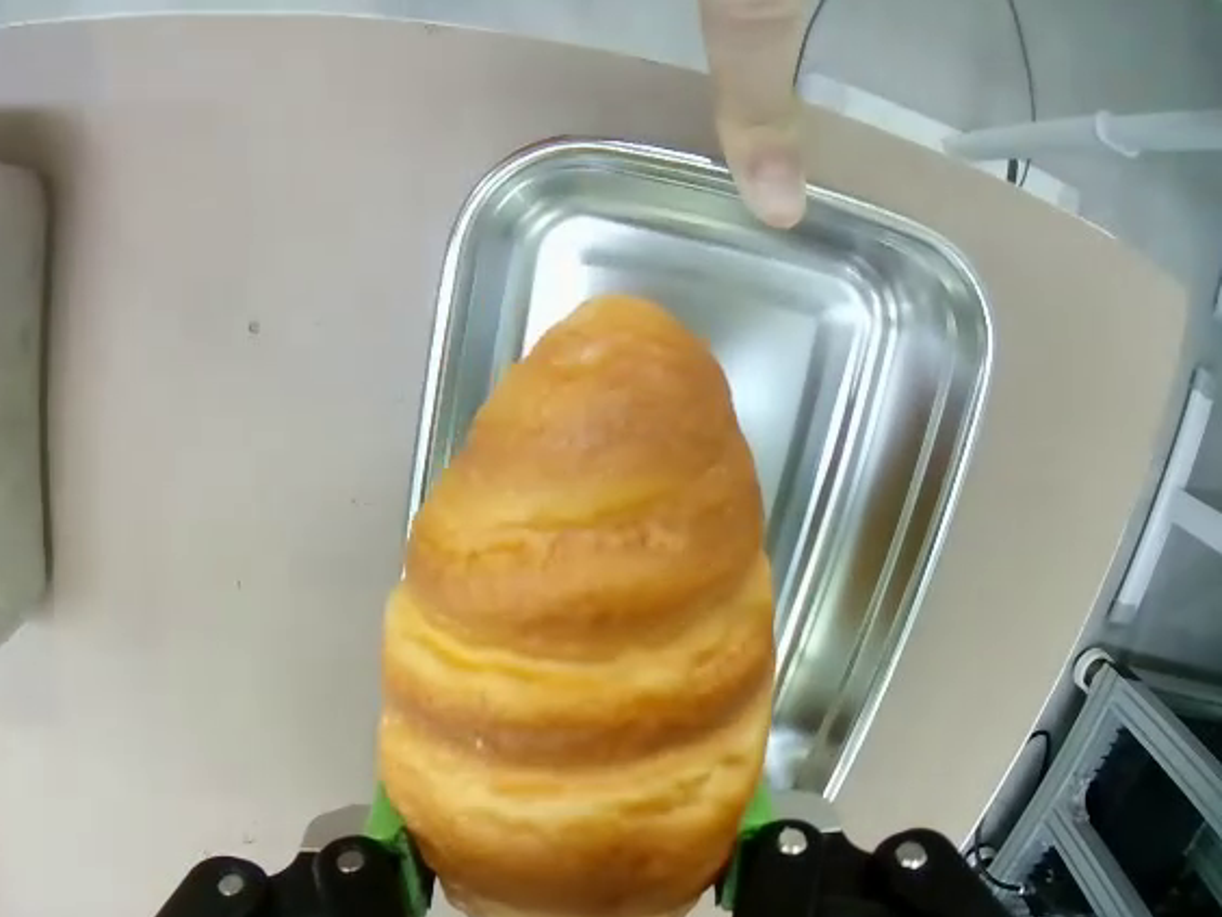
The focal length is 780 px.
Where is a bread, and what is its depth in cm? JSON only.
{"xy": [577, 651], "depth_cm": 9.2}
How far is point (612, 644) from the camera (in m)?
0.09
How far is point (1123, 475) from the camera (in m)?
0.22
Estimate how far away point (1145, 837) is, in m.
0.99
